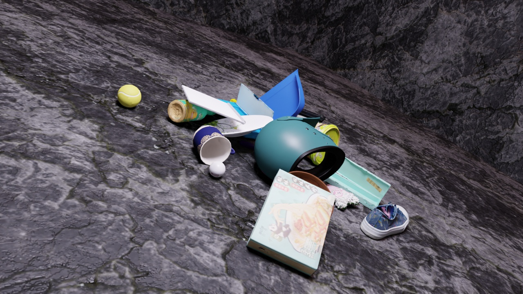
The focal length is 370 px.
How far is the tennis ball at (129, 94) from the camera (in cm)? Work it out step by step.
Edge pixels: (117, 96), (141, 96)
Physical span: about 7.0 cm
Span in pixels = 141 - 117 = 24 px
Depth = focal length * physical span / span in pixels = 370 * 7.0 / 24 = 107.9 cm
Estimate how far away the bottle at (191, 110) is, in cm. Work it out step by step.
Edge pixels: (169, 118), (214, 113)
Physical span: about 14.5 cm
Span in pixels = sqrt((214 - 169)^2 + (118 - 113)^2) = 45 px
Depth = focal length * physical span / span in pixels = 370 * 14.5 / 45 = 119.2 cm
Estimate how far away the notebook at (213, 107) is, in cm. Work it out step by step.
Edge pixels: (181, 85), (244, 123)
Physical span: about 23.1 cm
Span in pixels = sqrt((244 - 181)^2 + (123 - 85)^2) = 74 px
Depth = focal length * physical span / span in pixels = 370 * 23.1 / 74 = 115.5 cm
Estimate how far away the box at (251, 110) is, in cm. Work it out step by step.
Edge pixels: (259, 98), (225, 136)
Physical span: about 17.7 cm
Span in pixels = sqrt((259 - 225)^2 + (136 - 98)^2) = 51 px
Depth = focal length * physical span / span in pixels = 370 * 17.7 / 51 = 128.4 cm
